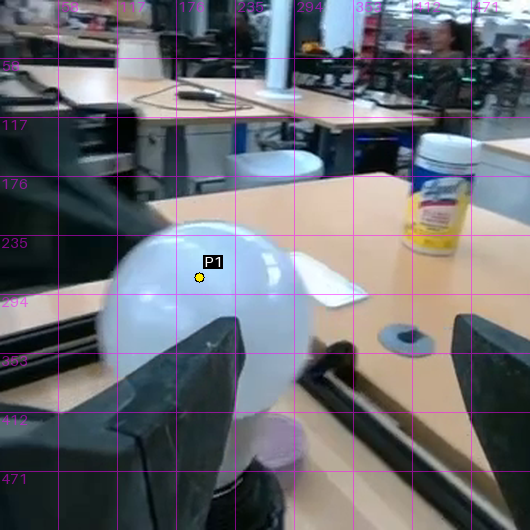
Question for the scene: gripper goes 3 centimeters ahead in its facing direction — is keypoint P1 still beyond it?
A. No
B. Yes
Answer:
A. No
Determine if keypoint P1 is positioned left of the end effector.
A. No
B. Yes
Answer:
B. Yes
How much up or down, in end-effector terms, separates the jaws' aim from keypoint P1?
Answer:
0.7 centimeters up
